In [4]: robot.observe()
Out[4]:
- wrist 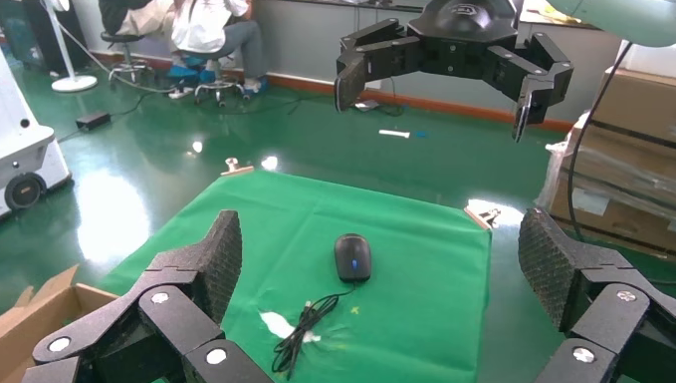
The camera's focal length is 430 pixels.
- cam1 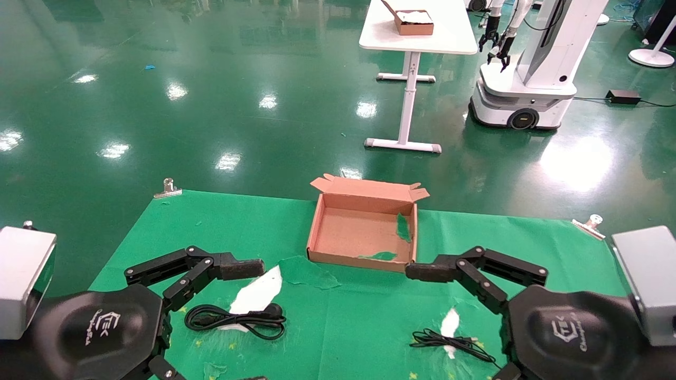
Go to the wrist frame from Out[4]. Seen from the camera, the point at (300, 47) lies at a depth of 3.11 metres.
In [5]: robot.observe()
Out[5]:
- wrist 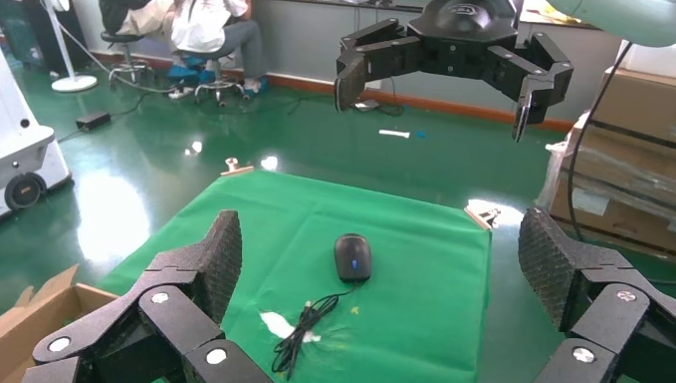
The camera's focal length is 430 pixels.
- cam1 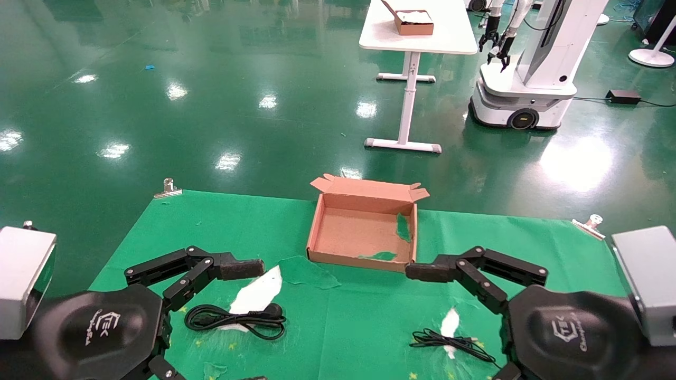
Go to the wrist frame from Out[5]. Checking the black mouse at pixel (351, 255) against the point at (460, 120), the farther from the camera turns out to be the point at (460, 120).
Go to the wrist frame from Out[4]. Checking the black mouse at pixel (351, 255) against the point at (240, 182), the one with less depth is the black mouse at pixel (351, 255).
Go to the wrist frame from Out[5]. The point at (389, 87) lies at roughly 3.08 metres from the camera.
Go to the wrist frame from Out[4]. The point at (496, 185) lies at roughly 2.22 metres from the camera.
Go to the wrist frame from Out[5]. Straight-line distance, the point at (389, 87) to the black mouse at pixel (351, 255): 2.56 metres.
